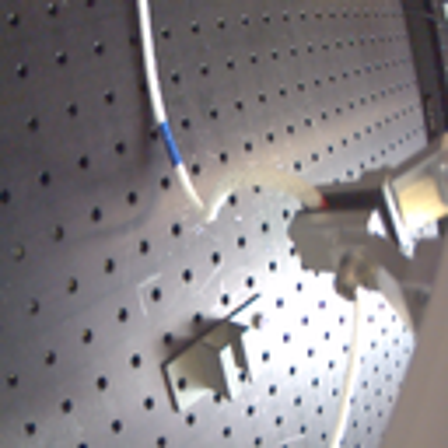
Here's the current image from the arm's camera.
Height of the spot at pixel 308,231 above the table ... 13 centimeters
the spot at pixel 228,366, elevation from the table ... 3 centimeters
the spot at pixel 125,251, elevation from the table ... 0 centimeters
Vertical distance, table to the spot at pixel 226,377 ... 3 centimeters
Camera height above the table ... 22 centimeters
